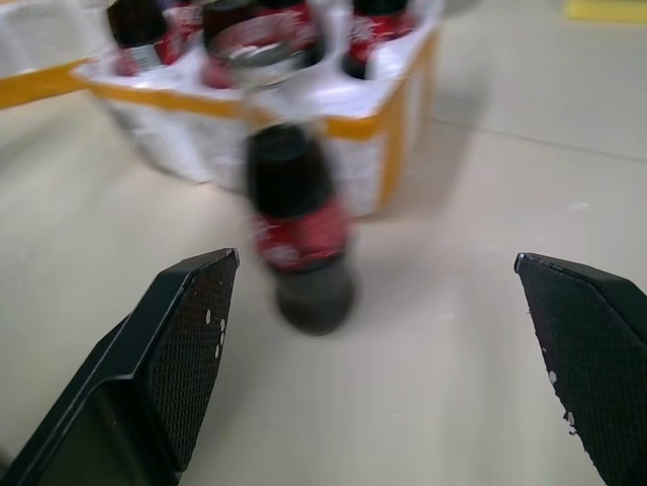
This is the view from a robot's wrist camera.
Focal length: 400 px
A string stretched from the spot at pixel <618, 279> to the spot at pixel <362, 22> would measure 9.6 in.
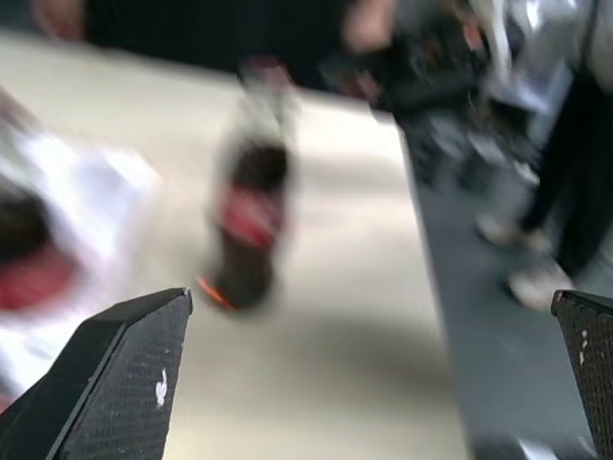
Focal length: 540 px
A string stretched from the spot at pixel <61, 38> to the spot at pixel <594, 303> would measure 40.3 in.
